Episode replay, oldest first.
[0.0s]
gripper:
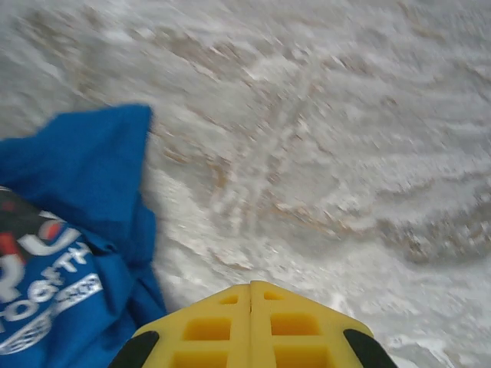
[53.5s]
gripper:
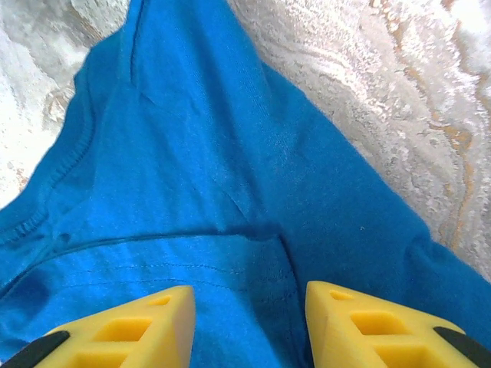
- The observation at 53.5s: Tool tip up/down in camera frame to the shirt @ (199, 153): up
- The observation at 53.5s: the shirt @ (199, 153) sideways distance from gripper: left by 2.1 cm
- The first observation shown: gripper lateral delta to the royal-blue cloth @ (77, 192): left by 14.7 cm
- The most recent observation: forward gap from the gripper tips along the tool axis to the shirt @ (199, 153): 5.5 cm
